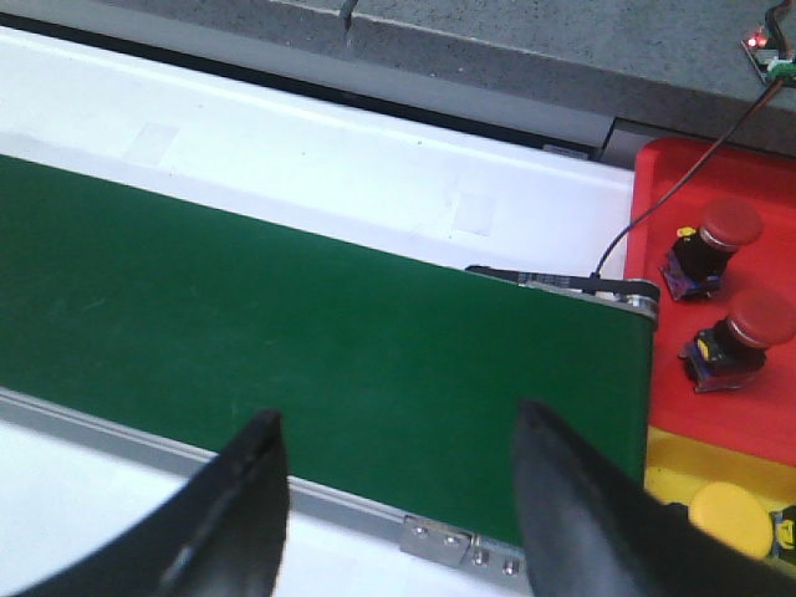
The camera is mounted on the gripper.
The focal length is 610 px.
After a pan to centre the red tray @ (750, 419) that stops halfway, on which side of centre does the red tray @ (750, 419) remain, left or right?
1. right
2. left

1. right

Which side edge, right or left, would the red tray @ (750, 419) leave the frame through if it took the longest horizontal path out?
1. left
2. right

1. left

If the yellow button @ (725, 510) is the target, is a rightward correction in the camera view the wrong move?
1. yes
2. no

2. no

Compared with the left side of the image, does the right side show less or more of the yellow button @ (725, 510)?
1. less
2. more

2. more

